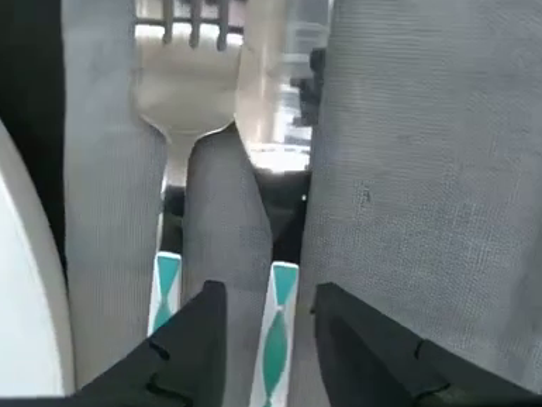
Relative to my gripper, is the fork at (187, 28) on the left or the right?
To bring the tool in line with the fork at (187, 28), nudge it left.
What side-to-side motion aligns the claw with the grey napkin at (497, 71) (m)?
The sideways correction needed to align the end effector with the grey napkin at (497, 71) is 0.045 meters right.
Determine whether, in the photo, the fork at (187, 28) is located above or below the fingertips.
In the photo, the fork at (187, 28) is above the fingertips.
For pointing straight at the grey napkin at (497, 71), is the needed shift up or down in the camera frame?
Going by the hand-eye camera, the hand must shift toward the grey napkin at (497, 71) up.
